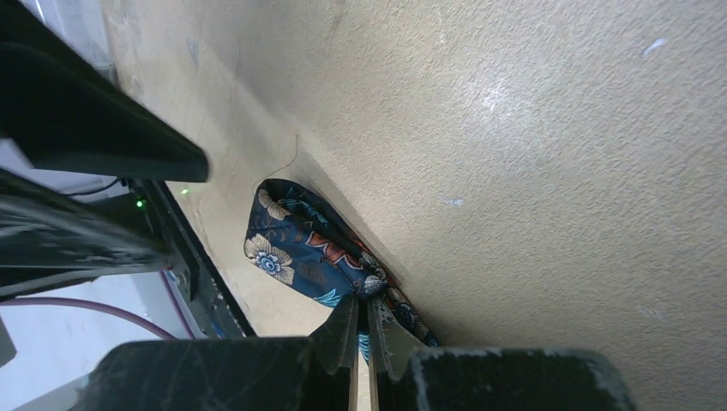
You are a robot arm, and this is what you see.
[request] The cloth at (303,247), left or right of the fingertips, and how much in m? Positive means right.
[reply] -0.023
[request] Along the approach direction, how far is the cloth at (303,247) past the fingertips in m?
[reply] 0.013
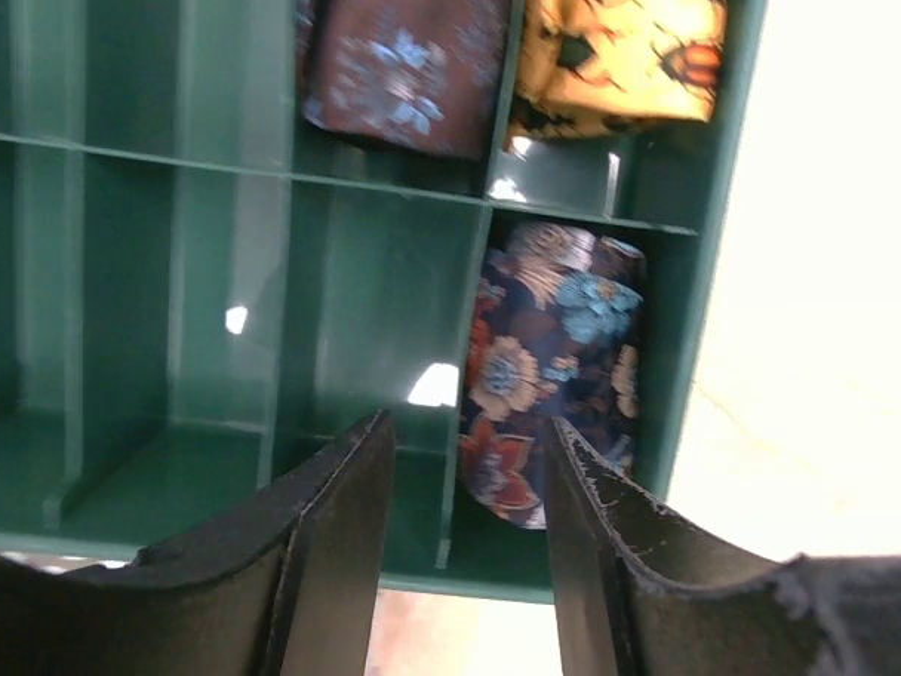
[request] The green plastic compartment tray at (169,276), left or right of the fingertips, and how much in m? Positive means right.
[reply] -0.120
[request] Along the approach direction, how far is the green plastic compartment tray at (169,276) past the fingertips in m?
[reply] 0.097
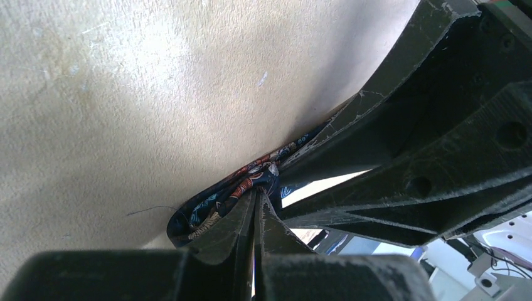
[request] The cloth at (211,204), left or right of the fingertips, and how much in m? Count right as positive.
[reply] -0.022
